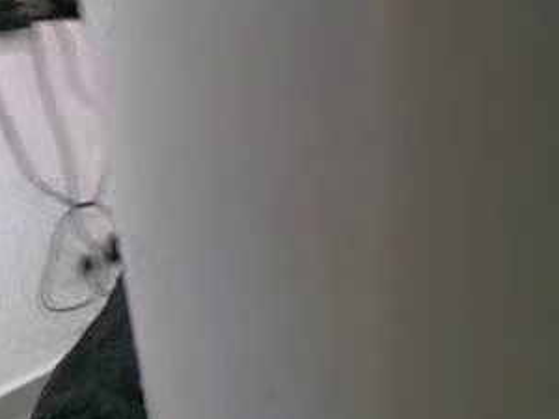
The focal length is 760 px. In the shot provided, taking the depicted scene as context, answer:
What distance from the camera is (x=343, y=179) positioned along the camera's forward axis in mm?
47

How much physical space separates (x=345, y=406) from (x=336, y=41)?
0.03 m

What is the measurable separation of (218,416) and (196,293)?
0.01 metres

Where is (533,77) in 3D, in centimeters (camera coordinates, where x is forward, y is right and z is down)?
(4.2, 1.5, -0.8)

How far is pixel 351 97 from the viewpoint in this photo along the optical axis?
4.5 cm

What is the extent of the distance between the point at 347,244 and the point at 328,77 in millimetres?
12

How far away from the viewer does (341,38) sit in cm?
4.3

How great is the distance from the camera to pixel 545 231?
0.05 m

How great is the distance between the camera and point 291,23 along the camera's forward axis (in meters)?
0.04

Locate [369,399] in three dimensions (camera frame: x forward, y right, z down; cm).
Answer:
(5.5, 0.6, 1.3)

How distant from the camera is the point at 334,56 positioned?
0.04m

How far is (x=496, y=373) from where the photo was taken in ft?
0.17

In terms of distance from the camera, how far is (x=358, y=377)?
5.5 centimetres

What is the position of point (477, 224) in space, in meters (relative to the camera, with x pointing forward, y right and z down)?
(0.047, 0.012, 0.001)

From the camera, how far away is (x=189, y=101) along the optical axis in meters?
0.05

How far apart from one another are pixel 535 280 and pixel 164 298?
1.08 inches

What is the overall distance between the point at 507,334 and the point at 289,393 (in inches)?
0.66
